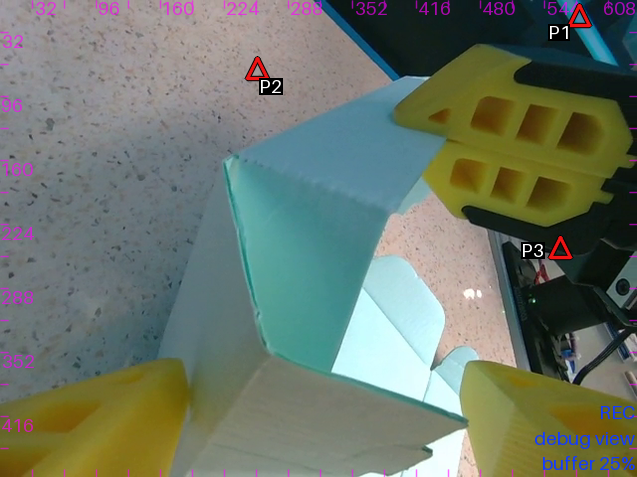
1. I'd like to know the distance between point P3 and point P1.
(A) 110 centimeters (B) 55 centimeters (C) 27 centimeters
B
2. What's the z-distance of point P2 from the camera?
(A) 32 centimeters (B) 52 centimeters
A
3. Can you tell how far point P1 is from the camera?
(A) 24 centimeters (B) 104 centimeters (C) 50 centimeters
C
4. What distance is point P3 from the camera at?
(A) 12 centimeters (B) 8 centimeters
A
